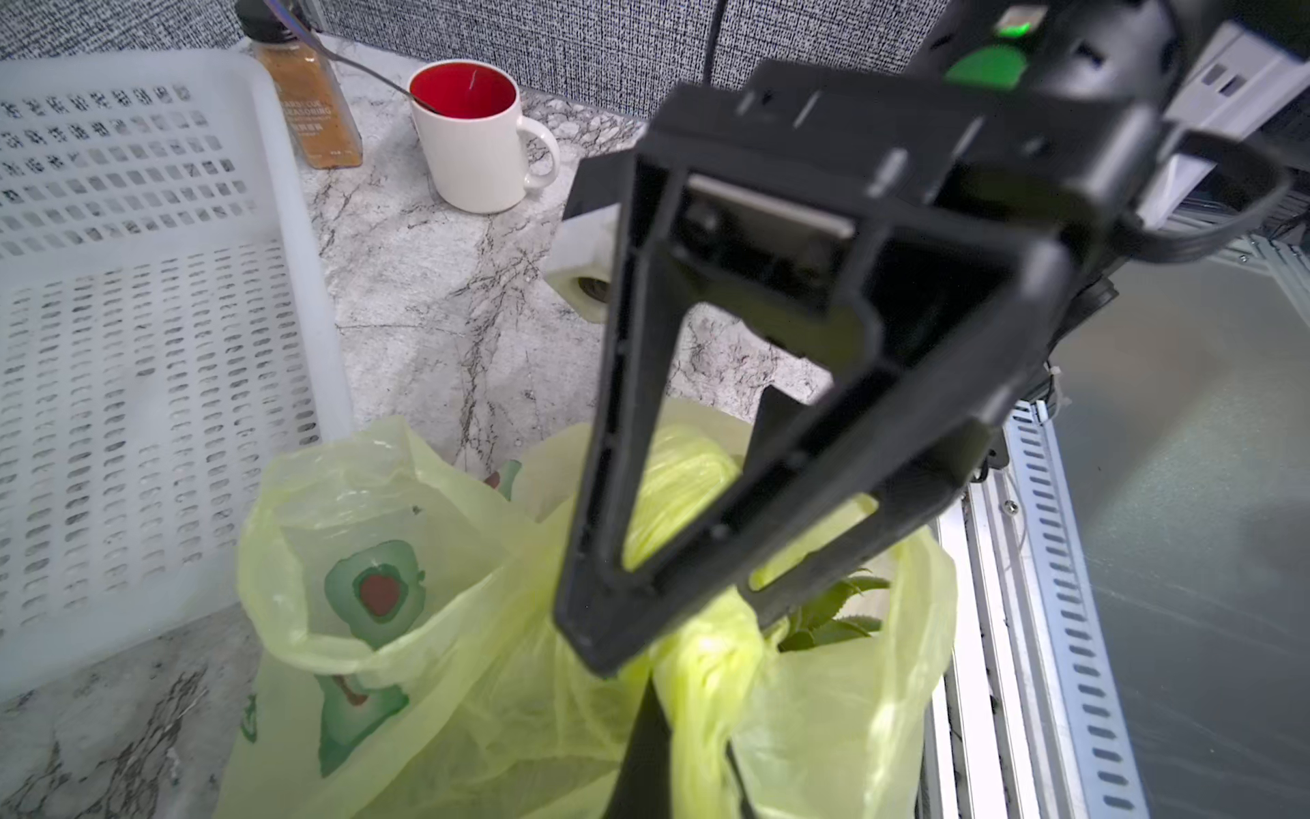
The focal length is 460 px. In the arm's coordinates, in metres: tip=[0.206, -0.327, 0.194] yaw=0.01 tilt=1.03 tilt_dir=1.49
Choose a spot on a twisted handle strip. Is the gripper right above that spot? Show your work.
Twisted handle strip: pixel (701, 666)
Where the gripper would land: (618, 702)
Gap right in the image ≈ 0.002 m
Gap up in the image ≈ 0.000 m
Image right, in the arm's axes = (cos(yaw), sin(yaw)) = (cos(0.01), sin(0.01)) = (1.000, 0.010)
Image up, in the arm's axes = (-sin(yaw), cos(yaw)) = (-0.010, 1.000)
Move = gap right × image right + gap up × image up = 0.002 × (1.000, 0.010) + 0.000 × (-0.010, 1.000) = (0.002, 0.000) m
Goal = tip + move = (0.206, -0.327) + (0.002, 0.000) = (0.208, -0.327) m
Length of the move = √(0.002² + 0.000²) = 0.002 m
Lined up (within 0.02 m)? 0.002 < 0.02, so yes
